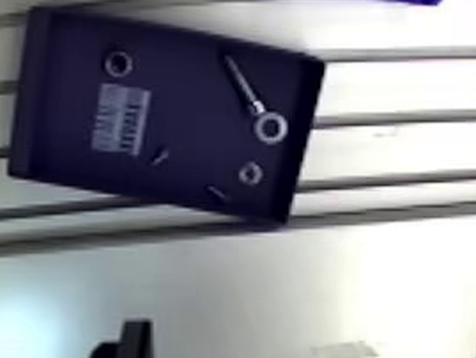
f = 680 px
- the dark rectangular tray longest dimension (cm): 21
